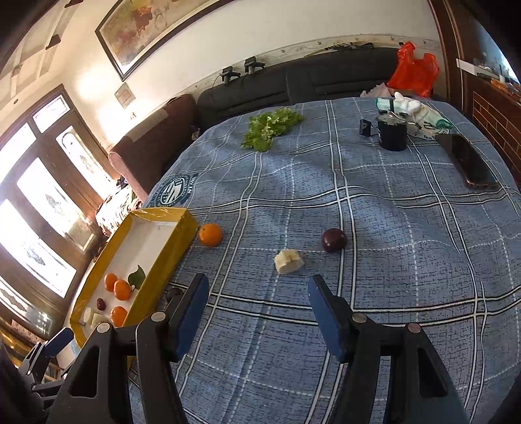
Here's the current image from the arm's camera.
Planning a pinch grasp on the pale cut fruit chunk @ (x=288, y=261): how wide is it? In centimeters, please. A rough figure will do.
3 centimeters
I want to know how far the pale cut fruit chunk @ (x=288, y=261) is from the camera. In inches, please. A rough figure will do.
8 inches
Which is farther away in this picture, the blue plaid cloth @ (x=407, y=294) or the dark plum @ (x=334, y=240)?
the dark plum
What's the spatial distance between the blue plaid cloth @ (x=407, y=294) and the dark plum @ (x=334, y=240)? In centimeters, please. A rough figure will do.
10 centimeters
